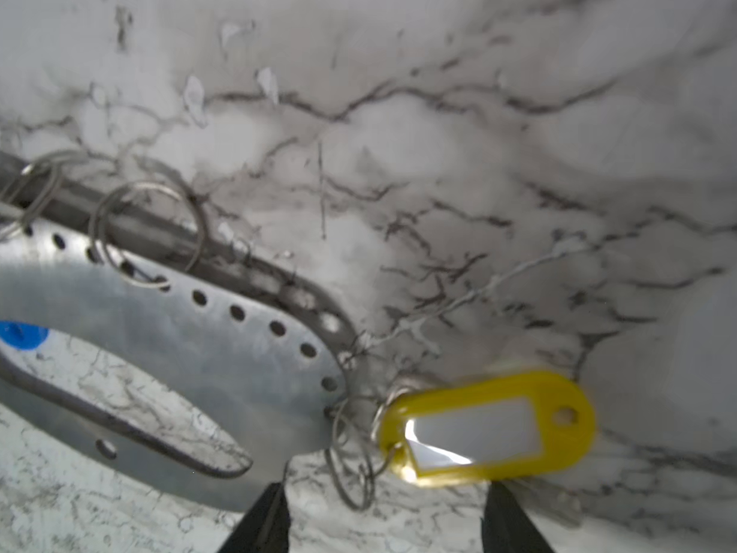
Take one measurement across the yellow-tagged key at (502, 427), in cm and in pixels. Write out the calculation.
Real size ≈ 5.0 cm
Opposite edges: (381, 448), (594, 413)
Size in pixels = √((594 - 381)² + (448 - 413)²) = 216 px
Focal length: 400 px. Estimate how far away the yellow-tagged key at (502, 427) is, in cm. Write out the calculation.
Depth = focal length · real size / size in pixels = 400 · 5.0 / 216 = 9.3 cm
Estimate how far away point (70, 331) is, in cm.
11.6
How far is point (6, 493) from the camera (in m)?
0.164
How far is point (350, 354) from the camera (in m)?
0.099
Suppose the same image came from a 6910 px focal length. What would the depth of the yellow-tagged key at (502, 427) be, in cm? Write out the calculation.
Depth = focal length · real size / size in pixels = 6910 · 5.0 / 216 = 160.0 cm
